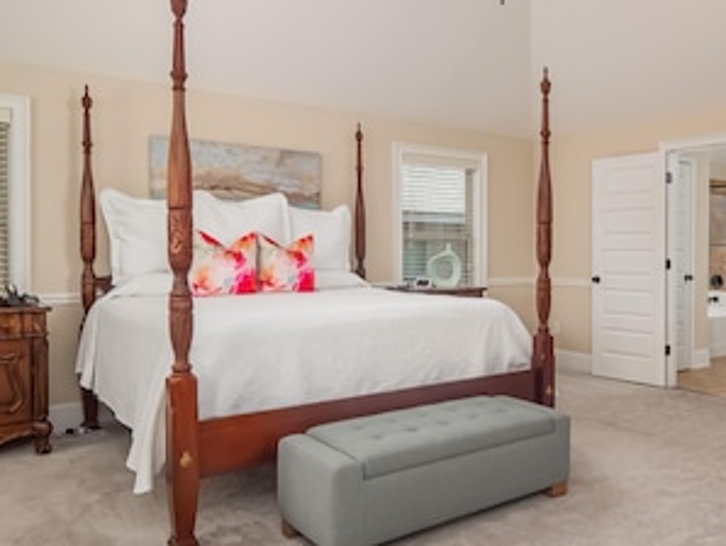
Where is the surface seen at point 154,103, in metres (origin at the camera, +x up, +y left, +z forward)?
(1.20, 1.40, 4.88)

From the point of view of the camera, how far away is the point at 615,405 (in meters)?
4.82

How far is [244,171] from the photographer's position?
5153 millimetres

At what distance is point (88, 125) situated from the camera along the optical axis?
15.0 ft

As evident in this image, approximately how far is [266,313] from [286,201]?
1.94 metres

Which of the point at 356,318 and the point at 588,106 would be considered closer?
the point at 356,318

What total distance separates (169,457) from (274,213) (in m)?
2.39

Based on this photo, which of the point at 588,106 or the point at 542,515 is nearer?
the point at 542,515

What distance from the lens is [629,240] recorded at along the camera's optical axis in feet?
18.3

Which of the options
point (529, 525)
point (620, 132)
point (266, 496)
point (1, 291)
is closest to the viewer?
point (529, 525)

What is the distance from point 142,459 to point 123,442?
5.50ft

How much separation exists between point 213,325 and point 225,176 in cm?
228

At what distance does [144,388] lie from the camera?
10.1ft

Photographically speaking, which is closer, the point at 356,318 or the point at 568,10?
the point at 356,318

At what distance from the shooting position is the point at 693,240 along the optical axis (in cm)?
603

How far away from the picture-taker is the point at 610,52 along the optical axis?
5.04m

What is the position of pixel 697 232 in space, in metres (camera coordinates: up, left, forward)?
(0.40, -3.32, 6.05)

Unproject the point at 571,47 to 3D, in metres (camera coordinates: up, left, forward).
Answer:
(1.91, -1.78, 5.29)

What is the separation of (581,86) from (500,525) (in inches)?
162

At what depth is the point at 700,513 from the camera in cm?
282

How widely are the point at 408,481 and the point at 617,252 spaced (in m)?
3.87

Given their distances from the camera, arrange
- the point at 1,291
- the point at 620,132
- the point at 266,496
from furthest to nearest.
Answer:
the point at 620,132
the point at 1,291
the point at 266,496

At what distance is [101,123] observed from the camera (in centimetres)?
474
